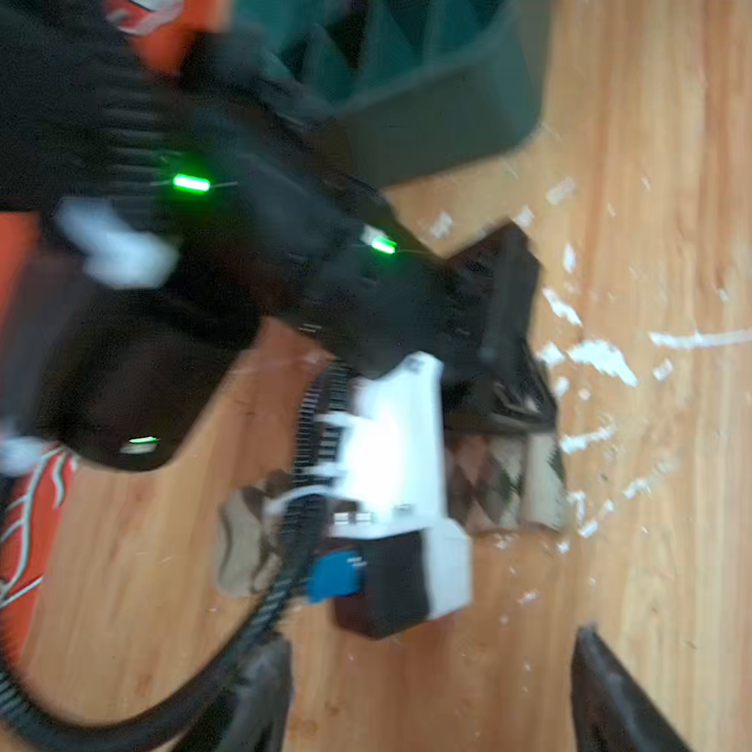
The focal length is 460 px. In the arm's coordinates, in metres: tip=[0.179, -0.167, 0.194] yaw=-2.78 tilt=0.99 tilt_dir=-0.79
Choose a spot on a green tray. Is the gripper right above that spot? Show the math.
Green tray: at (427, 72)
Going straight down, the gripper lands at: (595, 623)
Gap right in the picture: about -0.033 m
Gap up in the picture: about 0.281 m
Picture right, in the arm's axes = (cos(yaw), sin(yaw)) = (cos(-2.78), sin(-2.78)) = (-0.935, -0.354)
Picture up, in the arm's axes = (-sin(yaw), cos(yaw)) = (0.354, -0.935)
Move = gap right * picture right + gap up * picture up = -0.033 * (-0.935, -0.354) + 0.281 * (0.354, -0.935) = (0.130, -0.251) m
Goal = tip + move = (0.179, -0.167) + (0.130, -0.251) = (0.309, -0.418) m
Length of the move = sqrt(0.130^2 + (-0.251)^2) = 0.283 m
Lined up (within 0.02 m)? 0.283 >= 0.02, so no
